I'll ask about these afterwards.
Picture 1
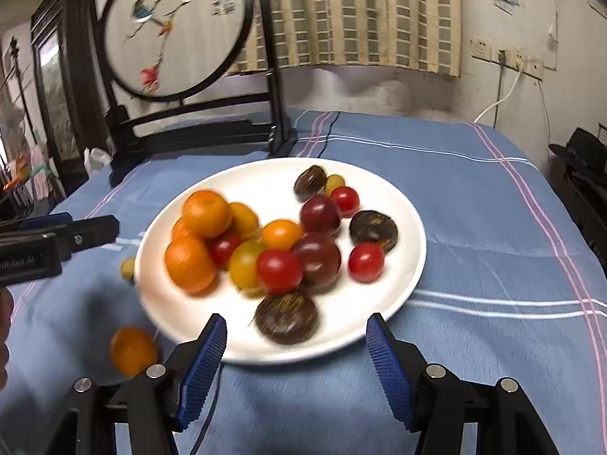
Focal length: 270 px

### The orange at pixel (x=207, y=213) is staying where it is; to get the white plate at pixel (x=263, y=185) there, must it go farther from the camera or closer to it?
closer

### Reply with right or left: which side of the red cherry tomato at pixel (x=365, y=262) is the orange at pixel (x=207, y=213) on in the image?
left

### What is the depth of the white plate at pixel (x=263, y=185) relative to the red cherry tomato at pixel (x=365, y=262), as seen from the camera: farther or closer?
farther

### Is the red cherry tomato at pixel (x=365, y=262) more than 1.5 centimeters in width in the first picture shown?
yes

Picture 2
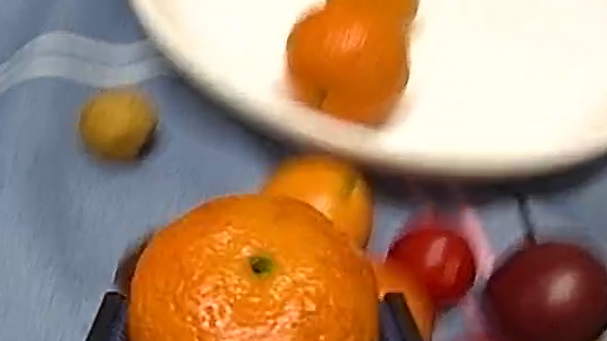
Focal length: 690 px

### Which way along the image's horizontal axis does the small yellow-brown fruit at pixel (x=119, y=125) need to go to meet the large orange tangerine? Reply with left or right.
right

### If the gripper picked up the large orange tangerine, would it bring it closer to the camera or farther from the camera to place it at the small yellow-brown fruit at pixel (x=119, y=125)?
farther

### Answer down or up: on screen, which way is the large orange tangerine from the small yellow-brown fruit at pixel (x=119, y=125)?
down

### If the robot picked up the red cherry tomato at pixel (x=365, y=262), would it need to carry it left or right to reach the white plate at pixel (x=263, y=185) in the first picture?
left

